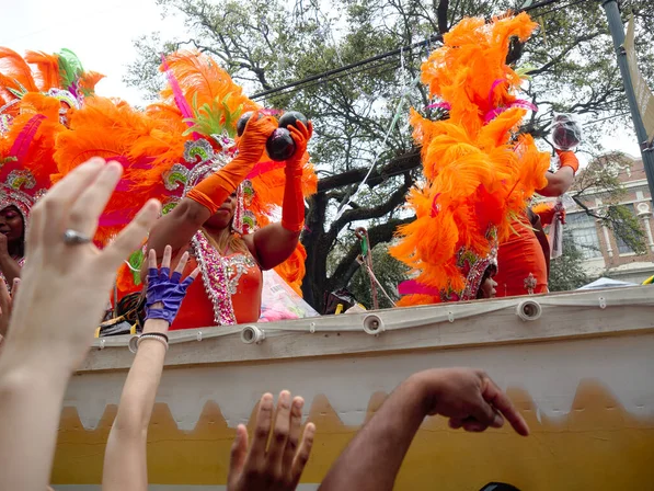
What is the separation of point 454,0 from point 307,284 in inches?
215

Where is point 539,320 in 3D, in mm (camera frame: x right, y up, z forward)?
(540, -191, 1516)

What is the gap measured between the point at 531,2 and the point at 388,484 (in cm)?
574

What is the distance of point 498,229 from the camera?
3009 mm

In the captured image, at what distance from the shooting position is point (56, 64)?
414 centimetres

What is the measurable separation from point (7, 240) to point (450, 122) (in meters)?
2.61

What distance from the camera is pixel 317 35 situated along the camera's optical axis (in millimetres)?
10437

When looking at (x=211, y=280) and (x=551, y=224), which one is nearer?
(x=211, y=280)

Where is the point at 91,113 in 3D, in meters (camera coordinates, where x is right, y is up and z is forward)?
(-1.20, 0.67, 3.04)

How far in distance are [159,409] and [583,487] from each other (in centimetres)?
136

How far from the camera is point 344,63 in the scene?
1025 centimetres

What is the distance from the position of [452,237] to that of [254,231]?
1024 mm

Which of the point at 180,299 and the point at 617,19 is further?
the point at 617,19

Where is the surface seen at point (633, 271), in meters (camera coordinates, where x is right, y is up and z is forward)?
(11.15, -0.94, 21.70)

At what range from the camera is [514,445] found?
4.91ft

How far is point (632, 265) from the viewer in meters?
22.2

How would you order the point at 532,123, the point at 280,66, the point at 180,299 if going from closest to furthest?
the point at 180,299 < the point at 532,123 < the point at 280,66

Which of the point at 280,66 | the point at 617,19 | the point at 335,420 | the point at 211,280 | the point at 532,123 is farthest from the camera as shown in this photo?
the point at 280,66

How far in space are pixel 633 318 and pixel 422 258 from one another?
1.64 meters

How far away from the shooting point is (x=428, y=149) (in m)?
3.02

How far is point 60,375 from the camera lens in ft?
2.48

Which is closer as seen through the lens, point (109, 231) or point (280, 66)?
point (109, 231)

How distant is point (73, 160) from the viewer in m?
2.98
